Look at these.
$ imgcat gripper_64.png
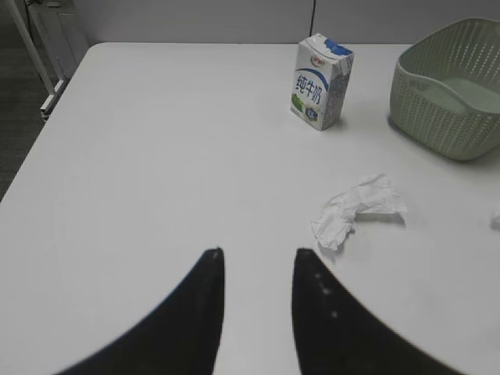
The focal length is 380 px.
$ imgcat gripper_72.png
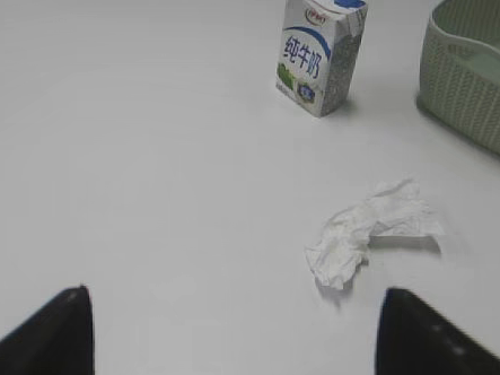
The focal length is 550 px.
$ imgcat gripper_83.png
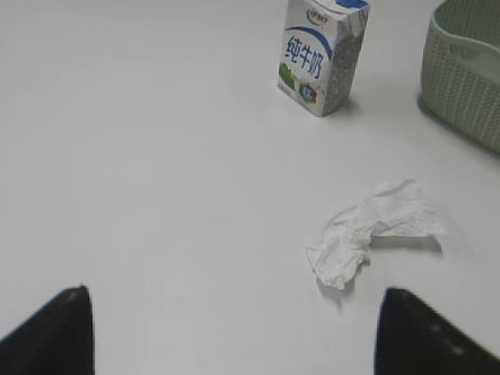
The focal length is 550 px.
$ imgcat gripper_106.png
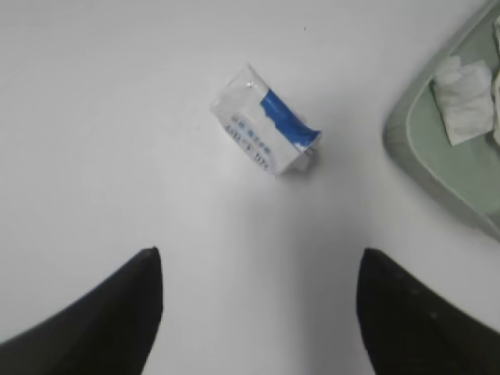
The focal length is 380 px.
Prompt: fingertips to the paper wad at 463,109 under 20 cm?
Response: no

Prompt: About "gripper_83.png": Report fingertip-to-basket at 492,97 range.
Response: 41.6 cm

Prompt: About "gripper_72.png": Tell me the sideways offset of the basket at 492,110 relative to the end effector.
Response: right by 21.9 cm

